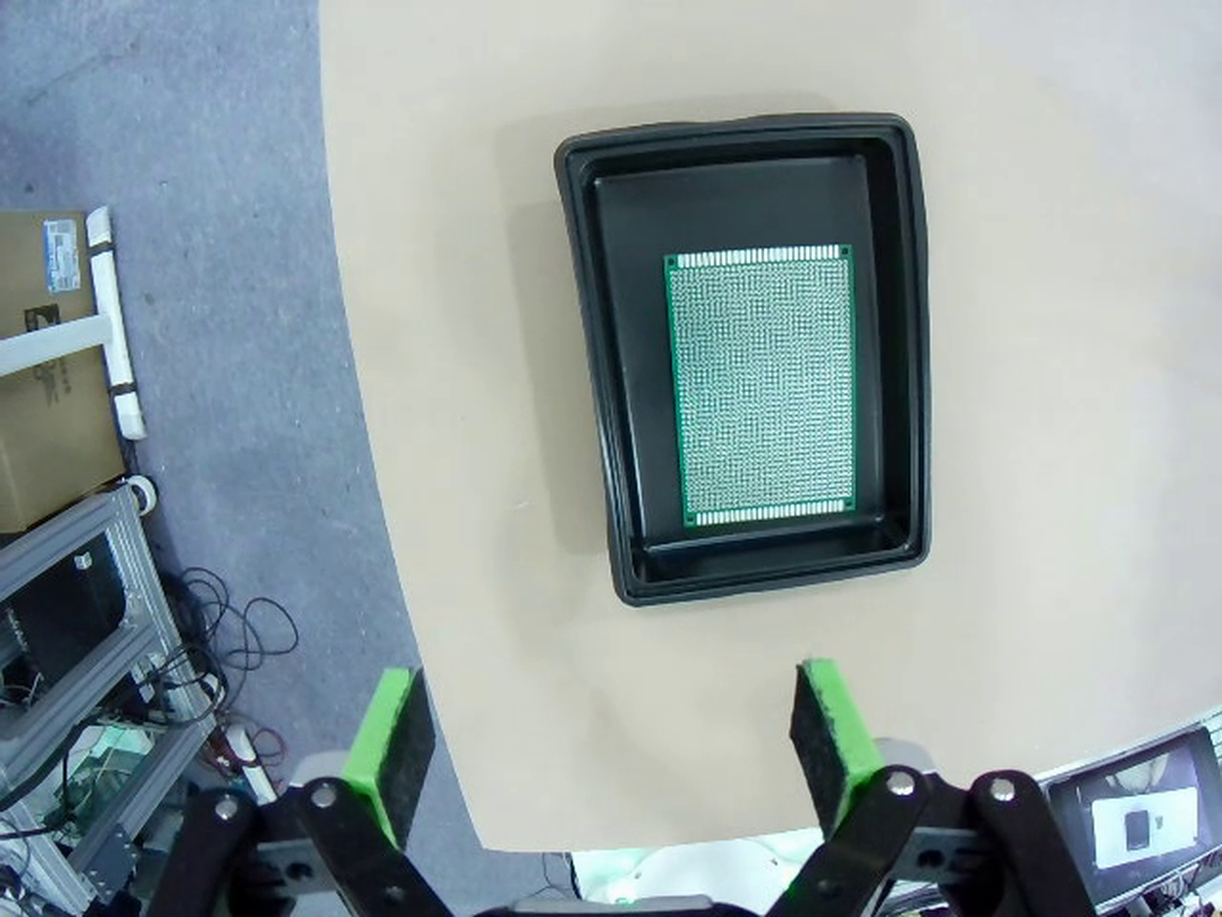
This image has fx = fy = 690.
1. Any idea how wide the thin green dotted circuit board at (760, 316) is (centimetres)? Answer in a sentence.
Edge to edge, the thin green dotted circuit board at (760, 316) spans 8.0cm.
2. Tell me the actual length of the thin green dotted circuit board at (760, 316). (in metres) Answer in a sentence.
The actual length of the thin green dotted circuit board at (760, 316) is close to 0.119m.
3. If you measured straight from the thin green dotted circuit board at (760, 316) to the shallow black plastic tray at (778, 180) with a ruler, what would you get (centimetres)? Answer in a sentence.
Taking depth into account, the thin green dotted circuit board at (760, 316) and the shallow black plastic tray at (778, 180) are 5.8cm apart.
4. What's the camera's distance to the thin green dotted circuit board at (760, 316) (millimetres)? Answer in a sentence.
The thin green dotted circuit board at (760, 316) is at a depth of 278mm.
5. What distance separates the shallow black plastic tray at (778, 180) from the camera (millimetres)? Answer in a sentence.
Relative to the camera, the shallow black plastic tray at (778, 180) sits at a depth of 258mm.
